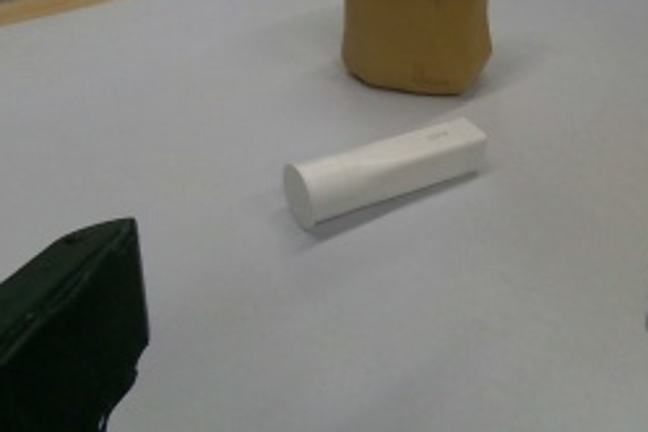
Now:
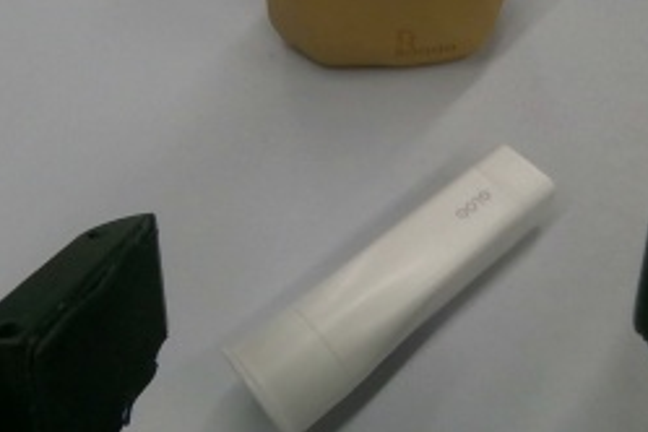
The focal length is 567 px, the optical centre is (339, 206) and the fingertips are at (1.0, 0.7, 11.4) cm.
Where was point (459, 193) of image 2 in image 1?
[431, 129]
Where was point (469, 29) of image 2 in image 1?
[458, 74]
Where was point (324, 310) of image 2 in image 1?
[347, 159]
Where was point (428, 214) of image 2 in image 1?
[411, 135]
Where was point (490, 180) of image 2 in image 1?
[450, 129]
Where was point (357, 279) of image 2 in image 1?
[366, 152]
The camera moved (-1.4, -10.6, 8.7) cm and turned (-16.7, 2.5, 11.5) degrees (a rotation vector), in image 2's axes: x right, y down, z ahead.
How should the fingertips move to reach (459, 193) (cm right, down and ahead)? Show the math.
Same point in image 1: (431, 129)
Lens distortion: small
With the camera's turn undone = (431, 129) rotated by (16.7, -2.5, -11.5) degrees = (377, -66)
Disparity in y = -66 − 193 = -259 px
Pixels from centre = -66 − 206 = -272 px
Depth = (focal length × move down − pixels from centre × move ahead) ÷ disparity = (567 × (-10.6) − (-272) × 8.7) ÷ (-259) = (-6010.2 − (-2366.4)) ÷ (-259) = -3643.8 ÷ (-259) = 14.1 cm
Right of the camera = (x − centre x) × depth ÷ focal length = (459 − 339) × 14.1 ÷ 567 = 3.0 cm
Down from the camera = (y − centre y) × depth ÷ focal length = (193 − 206) × 14.1 ÷ 567 = -0.3 cm
From the fingertips = (right, down, depth) − fingertips = (3.0, -0.3, 14.1) − (1.0, 0.7, 11.4) = (2.0, -1.0, 2.7) cm
If I closed now, would that point be between the fingertips? no
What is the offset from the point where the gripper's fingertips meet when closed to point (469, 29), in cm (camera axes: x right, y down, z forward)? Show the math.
Same point in image 1: (458, 74)
Lens distortion: small
With the camera's turn undone = (458, 74) rotated by (16.7, -2.5, -11.5) degrees = (396, -138)
Disparity in y = -138 − 29 = -167 px
Pixels from centre = -138 − 206 = -344 px
Depth = (focal length × move down − pixels from centre × move ahead) ÷ disparity = (567 × (-10.6) − (-344) × 8.7) ÷ (-167) = (-6010.2 − (-2992.8)) ÷ (-167) = -3017.4 ÷ (-167) = 18.1 cm
Right of the camera = (x − centre x) × depth ÷ focal length = (469 − 339) × 18.1 ÷ 567 = 4.1 cm
Down from the camera = (y − centre y) × depth ÷ focal length = (29 − 206) × 18.1 ÷ 567 = -5.7 cm
From the fingertips = (right, down, depth) − fingertips = (4.1, -5.7, 18.1) − (1.0, 0.7, 11.4) = (3.1, -6.4, 6.7) cm
If I closed now, would that point be between the fingertips? no
